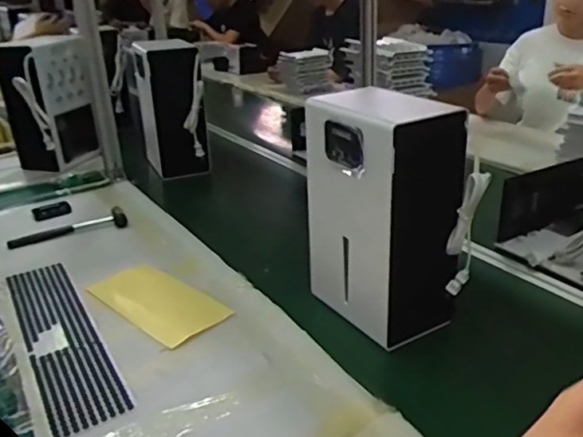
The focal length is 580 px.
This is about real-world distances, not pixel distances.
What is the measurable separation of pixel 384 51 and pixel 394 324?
4.529 feet

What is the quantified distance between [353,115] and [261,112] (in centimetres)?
206.8

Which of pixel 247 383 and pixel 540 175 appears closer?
pixel 247 383

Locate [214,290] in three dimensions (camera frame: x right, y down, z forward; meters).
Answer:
(-0.139, 0.130, 1.049)

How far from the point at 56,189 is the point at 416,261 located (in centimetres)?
113.1

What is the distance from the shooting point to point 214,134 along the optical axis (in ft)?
6.163

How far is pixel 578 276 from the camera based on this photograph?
3.366ft

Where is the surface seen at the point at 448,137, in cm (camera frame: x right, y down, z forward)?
(20.6, -10.6, 75.6)

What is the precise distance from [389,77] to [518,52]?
484mm

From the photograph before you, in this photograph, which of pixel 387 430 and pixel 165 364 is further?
pixel 165 364

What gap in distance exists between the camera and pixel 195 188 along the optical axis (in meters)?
1.751

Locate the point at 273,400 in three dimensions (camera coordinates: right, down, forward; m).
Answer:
(-0.024, 0.239, 0.763)

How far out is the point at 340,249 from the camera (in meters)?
0.915

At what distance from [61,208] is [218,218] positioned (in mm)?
517

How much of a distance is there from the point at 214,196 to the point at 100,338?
2.902 ft

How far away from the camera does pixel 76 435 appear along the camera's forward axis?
0.737 meters

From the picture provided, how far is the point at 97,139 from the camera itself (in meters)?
1.797

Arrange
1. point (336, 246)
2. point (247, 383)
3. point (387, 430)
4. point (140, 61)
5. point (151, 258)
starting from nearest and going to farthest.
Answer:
point (387, 430) < point (247, 383) < point (336, 246) < point (151, 258) < point (140, 61)

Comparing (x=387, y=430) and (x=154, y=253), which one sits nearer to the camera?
(x=387, y=430)

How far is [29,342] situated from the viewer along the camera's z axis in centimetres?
94.2

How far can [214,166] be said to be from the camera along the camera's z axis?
173.5 cm

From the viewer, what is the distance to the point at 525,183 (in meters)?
1.129

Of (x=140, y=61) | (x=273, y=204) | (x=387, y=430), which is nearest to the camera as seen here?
(x=387, y=430)
